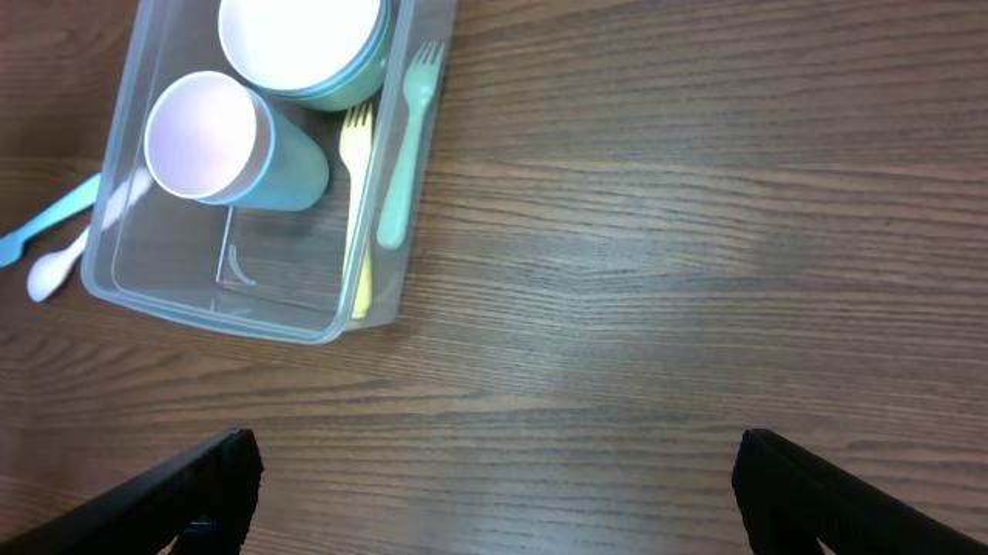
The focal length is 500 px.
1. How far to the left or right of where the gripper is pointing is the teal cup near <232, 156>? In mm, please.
left 151
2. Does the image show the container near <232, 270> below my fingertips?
no
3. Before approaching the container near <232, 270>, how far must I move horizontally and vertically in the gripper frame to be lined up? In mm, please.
left 207 and down 91
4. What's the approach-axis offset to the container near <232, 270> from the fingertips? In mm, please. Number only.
291
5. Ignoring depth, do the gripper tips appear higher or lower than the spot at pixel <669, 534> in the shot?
higher
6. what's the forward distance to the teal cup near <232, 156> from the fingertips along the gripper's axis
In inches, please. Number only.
8.6
